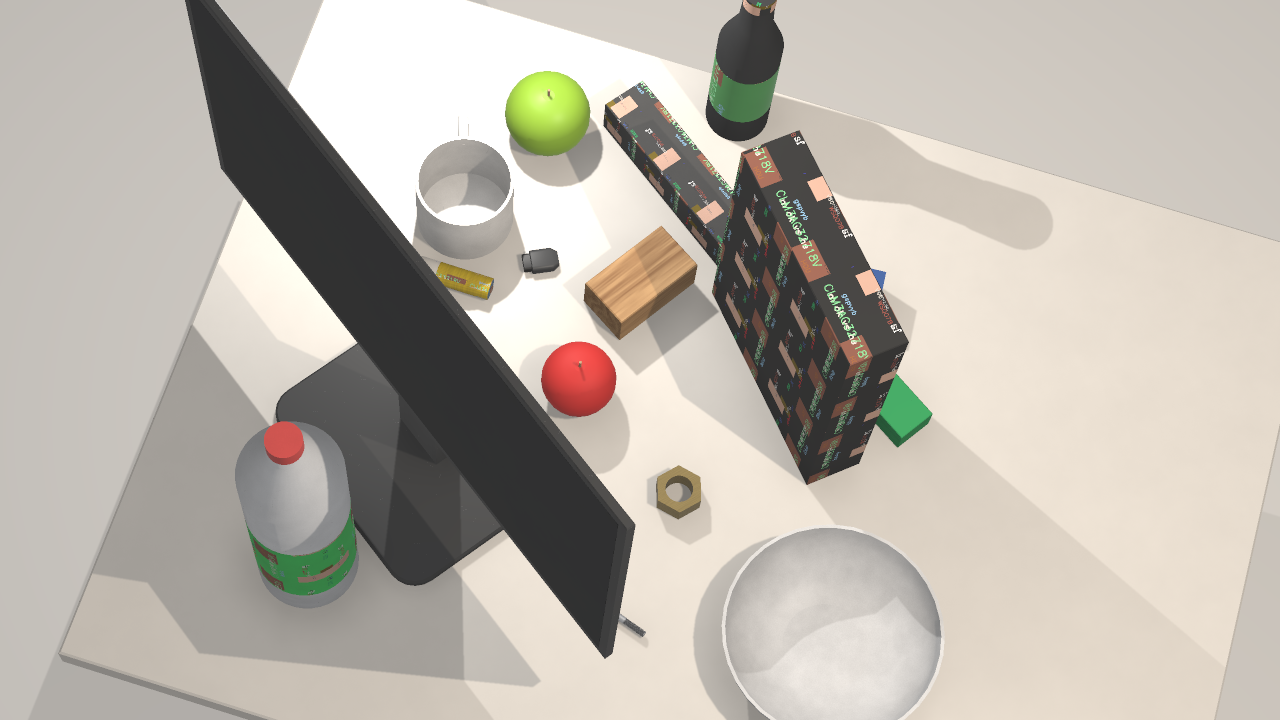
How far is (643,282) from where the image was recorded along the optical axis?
233.0 cm

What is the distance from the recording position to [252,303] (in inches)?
92.41

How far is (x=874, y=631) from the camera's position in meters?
2.261

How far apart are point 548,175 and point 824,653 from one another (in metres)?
0.522

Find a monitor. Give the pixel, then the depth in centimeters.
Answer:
(418, 361), 205.0 centimeters

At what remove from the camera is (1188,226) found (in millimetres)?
2431

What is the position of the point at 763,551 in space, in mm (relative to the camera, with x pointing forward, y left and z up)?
(2234, -107, -167)

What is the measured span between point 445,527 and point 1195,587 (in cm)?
67.2

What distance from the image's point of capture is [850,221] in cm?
241.2

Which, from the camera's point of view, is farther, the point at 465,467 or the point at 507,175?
the point at 507,175

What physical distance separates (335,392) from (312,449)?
1.004 ft

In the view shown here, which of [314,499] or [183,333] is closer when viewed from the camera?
[314,499]

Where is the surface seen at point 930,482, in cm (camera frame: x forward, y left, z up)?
(232.1, -26.2, -11.1)

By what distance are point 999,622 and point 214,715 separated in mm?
1031

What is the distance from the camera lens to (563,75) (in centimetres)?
238.3

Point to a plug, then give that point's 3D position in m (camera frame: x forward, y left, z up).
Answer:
[540,261], at (2.367, 0.092, 0.091)

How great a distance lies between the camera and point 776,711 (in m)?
2.210

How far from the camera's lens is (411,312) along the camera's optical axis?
1.968 metres

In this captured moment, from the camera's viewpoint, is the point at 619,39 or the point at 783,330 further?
the point at 619,39
